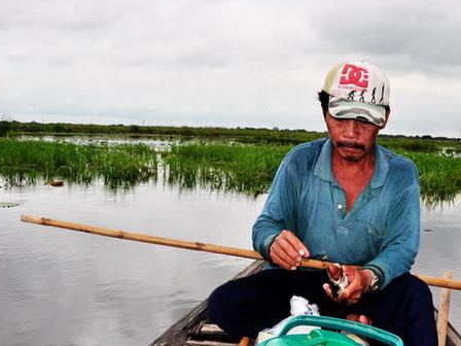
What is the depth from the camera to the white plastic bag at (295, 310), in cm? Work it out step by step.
Edges: (255, 341), (318, 328)
Real span across the view: about 32.0 cm
Span in the image = sqrt((318 - 255)^2 + (341 - 328)^2) = 64 px
Focal length: about 500 px
Distance = focal length * real span / span in the image = 500 * 32.0 / 64 = 250.0 cm
